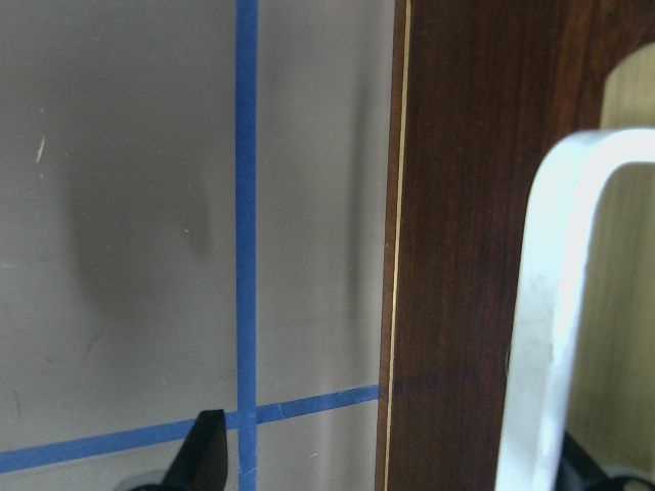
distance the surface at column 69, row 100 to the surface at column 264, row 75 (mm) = 84
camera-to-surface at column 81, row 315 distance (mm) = 209
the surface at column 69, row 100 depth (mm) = 193
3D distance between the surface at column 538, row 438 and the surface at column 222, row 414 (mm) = 89
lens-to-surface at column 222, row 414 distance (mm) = 141
